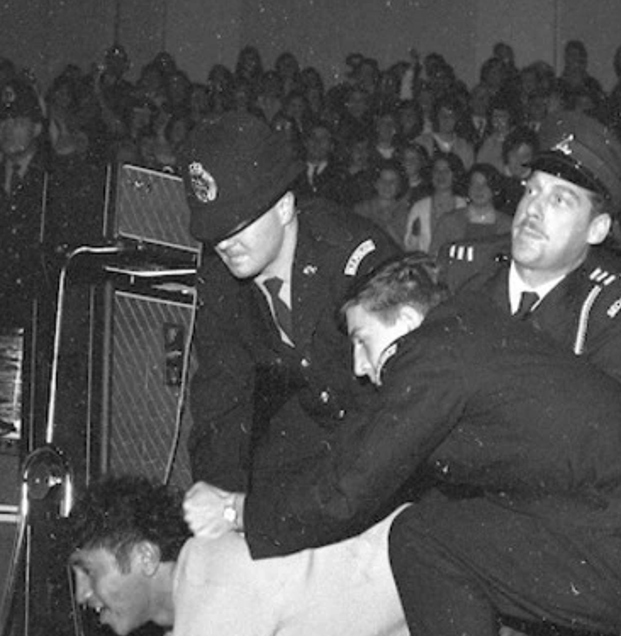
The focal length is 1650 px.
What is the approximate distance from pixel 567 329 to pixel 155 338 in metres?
1.11

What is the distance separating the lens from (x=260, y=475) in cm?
326

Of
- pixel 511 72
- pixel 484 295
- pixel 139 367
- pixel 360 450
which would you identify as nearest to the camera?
pixel 360 450

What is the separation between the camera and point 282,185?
9.98 feet

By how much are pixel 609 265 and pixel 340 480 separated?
108 cm

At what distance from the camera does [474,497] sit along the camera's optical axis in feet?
9.04

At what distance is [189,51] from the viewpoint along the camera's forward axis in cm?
1117

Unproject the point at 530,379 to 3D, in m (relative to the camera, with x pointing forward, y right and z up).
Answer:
(2.53, 0.34, -0.09)

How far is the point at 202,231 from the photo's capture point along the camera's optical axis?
3.03m

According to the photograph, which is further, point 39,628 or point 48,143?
point 48,143

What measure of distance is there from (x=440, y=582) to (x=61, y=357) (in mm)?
1361

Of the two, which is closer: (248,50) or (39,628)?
(39,628)

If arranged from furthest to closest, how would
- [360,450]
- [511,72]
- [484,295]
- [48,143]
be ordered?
[511,72] → [48,143] → [484,295] → [360,450]

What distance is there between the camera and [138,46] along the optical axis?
11.1 metres

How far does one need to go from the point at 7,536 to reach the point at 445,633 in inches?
63.5

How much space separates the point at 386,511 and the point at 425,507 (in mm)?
99

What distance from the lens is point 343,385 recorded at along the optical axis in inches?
125

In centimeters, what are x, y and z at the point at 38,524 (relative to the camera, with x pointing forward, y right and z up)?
(367, -61, -46)

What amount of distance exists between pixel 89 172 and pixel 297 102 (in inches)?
208

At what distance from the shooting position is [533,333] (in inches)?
104

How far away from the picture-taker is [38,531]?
12.1 feet

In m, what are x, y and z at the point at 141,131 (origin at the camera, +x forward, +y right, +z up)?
(8.47, -0.86, 0.95)

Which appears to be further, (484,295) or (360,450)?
(484,295)
